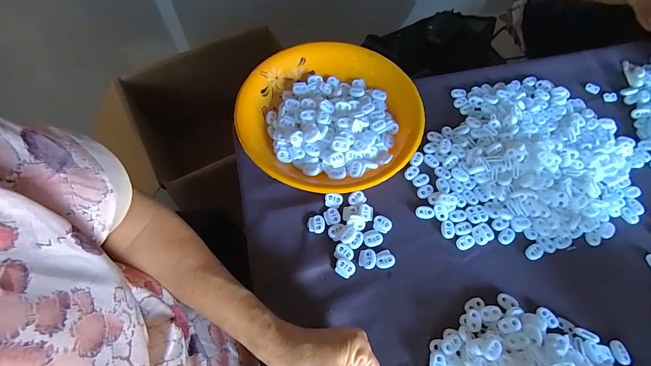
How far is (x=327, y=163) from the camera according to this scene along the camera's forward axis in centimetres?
40.7

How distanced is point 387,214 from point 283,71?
0.851ft

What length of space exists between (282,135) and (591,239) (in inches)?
15.84

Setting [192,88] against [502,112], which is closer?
[502,112]

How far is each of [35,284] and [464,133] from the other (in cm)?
46.4

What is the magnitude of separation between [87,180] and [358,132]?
0.954 feet

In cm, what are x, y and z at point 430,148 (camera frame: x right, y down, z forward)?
(14.4, -4.8, 44.9)

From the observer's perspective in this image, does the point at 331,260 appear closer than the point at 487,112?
Yes

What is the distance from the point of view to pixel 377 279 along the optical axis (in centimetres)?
37.1

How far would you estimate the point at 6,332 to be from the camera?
148 mm

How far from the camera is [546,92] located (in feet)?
1.633

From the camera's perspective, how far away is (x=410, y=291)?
0.366m

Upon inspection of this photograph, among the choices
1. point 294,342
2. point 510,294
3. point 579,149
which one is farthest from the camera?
point 579,149

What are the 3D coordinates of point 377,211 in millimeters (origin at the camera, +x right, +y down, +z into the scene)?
(65, 36, 407)

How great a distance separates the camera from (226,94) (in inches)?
40.78

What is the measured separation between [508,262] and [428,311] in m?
0.117

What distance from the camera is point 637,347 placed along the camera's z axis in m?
0.347

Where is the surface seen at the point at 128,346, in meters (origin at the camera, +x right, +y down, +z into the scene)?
(-0.132, 0.110, 0.220)

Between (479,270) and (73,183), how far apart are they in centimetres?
40.1

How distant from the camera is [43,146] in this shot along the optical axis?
22.8 centimetres

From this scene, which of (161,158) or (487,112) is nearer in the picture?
(487,112)

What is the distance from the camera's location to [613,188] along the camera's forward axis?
1.389ft

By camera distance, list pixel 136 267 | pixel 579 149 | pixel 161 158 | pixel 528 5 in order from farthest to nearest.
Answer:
1. pixel 161 158
2. pixel 528 5
3. pixel 579 149
4. pixel 136 267
